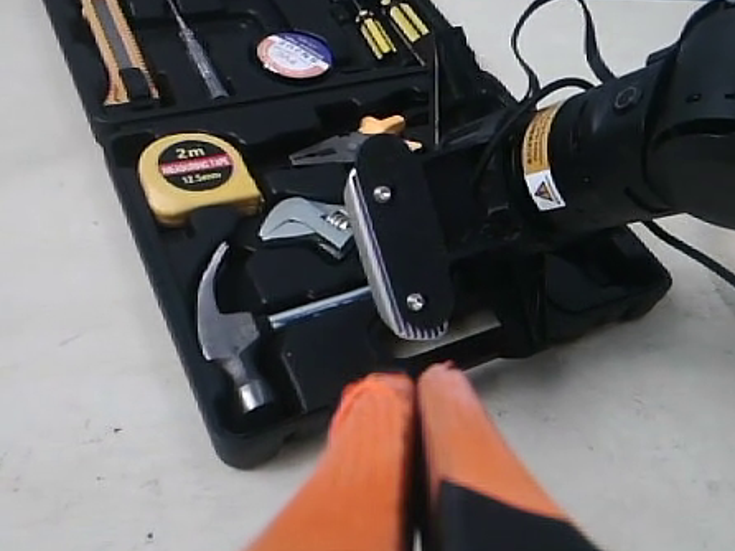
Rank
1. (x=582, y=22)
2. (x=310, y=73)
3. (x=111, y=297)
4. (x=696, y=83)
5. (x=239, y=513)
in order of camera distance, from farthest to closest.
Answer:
(x=582, y=22) → (x=310, y=73) → (x=111, y=297) → (x=239, y=513) → (x=696, y=83)

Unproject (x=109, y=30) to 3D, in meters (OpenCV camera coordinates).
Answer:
(-0.167, -0.159, 0.529)

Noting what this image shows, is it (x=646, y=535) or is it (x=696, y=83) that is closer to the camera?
(x=696, y=83)

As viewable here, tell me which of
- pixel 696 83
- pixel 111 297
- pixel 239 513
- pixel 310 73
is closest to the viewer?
pixel 696 83

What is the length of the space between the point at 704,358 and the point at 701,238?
9.8 centimetres

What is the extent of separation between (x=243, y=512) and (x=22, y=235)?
0.198 m

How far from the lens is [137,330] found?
418 mm

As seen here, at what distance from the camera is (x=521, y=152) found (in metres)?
0.333

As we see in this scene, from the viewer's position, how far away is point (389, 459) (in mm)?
91

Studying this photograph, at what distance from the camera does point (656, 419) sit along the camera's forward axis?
16.72 inches

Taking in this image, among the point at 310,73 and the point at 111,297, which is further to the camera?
the point at 310,73

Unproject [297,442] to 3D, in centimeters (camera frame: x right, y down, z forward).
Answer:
(-3.2, 7.6, 38.3)

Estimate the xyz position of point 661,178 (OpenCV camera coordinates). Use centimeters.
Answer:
(10.2, -3.3, 27.5)

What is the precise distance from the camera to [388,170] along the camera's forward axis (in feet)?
1.036

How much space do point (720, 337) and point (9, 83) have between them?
462 mm

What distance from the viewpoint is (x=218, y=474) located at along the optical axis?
1.232 feet

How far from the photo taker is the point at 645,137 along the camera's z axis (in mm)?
273

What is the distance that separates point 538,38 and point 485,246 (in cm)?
36.1

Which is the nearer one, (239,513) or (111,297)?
(239,513)

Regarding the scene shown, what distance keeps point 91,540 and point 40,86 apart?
30.2 cm

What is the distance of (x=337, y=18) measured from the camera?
0.580m

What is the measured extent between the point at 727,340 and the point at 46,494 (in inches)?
14.24

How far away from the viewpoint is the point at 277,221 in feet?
1.432
